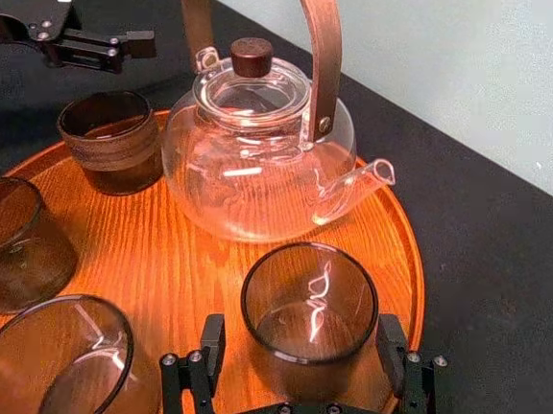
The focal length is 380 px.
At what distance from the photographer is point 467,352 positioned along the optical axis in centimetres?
22.5

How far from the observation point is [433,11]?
1.120ft

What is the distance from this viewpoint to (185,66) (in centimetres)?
48.4

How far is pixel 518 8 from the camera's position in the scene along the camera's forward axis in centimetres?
28.2

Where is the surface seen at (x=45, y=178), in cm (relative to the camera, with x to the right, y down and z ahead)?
(-20.0, -2.4, 33.2)

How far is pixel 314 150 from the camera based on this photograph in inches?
9.26

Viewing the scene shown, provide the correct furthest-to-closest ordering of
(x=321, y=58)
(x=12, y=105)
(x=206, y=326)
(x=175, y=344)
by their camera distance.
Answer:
(x=12, y=105), (x=175, y=344), (x=321, y=58), (x=206, y=326)

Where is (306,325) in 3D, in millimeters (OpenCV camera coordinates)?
(18, 70, 223)

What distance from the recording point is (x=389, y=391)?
0.670 ft

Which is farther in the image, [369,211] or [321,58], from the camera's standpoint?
[369,211]

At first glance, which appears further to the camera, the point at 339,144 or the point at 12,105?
the point at 12,105

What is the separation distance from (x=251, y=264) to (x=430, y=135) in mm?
237

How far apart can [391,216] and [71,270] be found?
0.235m

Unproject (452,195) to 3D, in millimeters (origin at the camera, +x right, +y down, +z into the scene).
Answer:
(151, -9, 319)

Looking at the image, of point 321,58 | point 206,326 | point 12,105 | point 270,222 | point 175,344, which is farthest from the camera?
point 12,105

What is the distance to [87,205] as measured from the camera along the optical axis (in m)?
0.309

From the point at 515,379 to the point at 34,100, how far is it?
51.3 cm

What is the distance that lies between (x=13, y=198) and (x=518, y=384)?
335mm

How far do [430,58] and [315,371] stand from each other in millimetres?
324

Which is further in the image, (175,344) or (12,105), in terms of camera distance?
(12,105)

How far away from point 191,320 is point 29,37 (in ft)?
0.715

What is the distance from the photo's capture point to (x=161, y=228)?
0.957ft

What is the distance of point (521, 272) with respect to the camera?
264 mm
